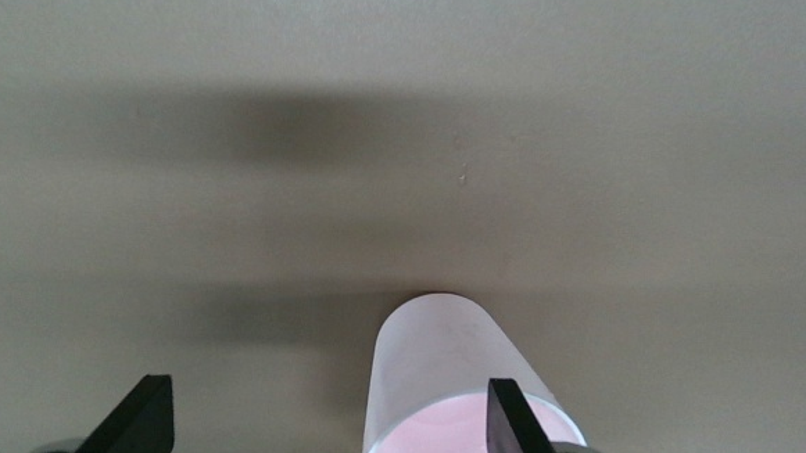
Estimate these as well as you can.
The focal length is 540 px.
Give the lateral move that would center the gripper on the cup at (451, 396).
Roughly 3.6 centimetres right for the cup at (451, 396).

